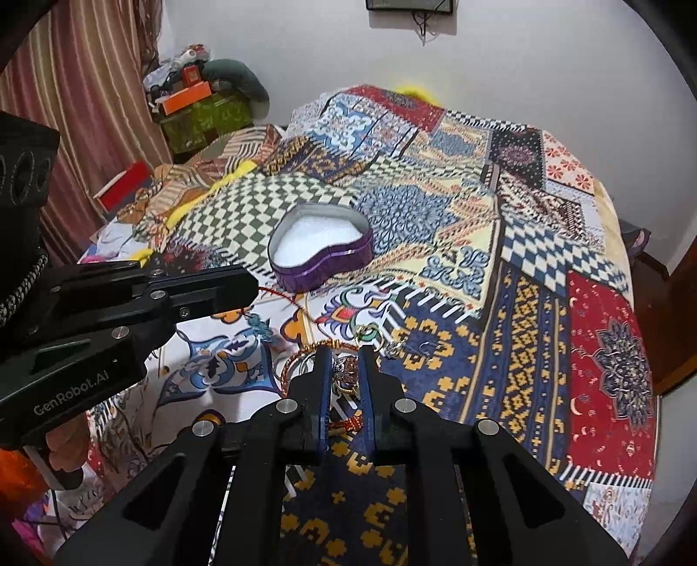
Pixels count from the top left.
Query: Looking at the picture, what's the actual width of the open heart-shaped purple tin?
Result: Roughly 0.101 meters
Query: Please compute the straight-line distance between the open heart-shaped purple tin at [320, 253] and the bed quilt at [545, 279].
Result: Roughly 0.215 meters
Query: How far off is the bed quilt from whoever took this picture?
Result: Roughly 0.202 meters
